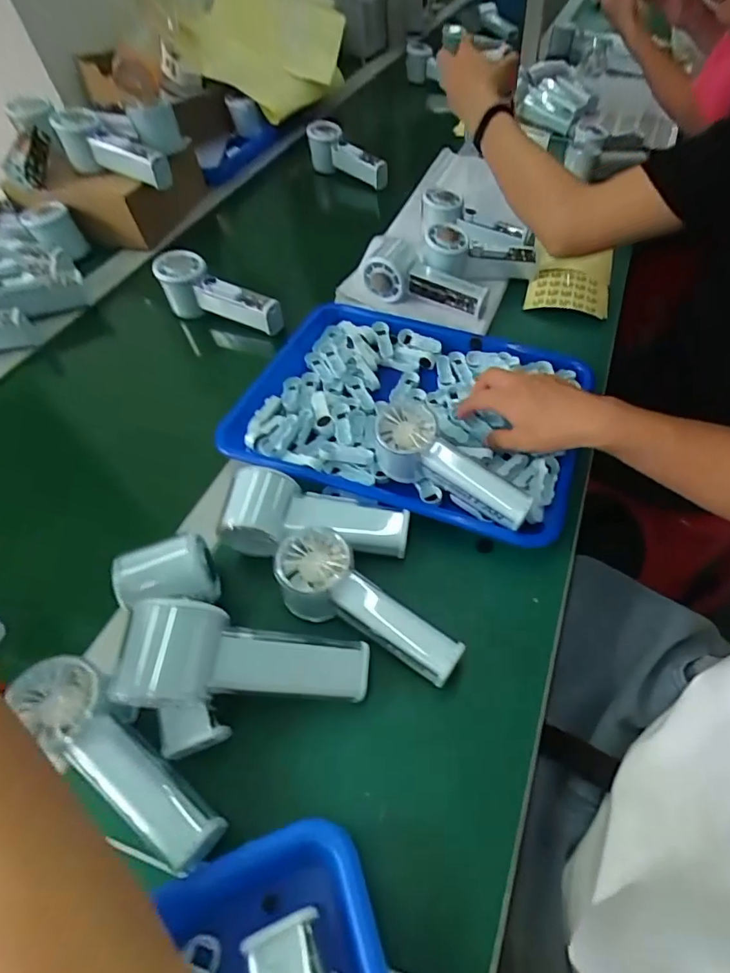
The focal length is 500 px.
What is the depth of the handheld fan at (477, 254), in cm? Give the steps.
Endpoints: (423, 241), (535, 263)
Actual size ≈ 14.6 cm
Size in the image = sqrt((535 - 423)^2 + (263 - 241)^2) = 114 px
Distance from the camera = focal length * actual size / size in the image = 500 * 14.6 / 114 = 64.0 cm
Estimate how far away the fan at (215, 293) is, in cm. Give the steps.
Endpoints: (152, 261), (278, 334)
Actual size ≈ 16.9 cm
Size in the image = sqrt((278 - 152)^2 + (334 - 261)^2) = 146 px
Distance from the camera = focal length * actual size / size in the image = 500 * 16.9 / 146 = 57.9 cm
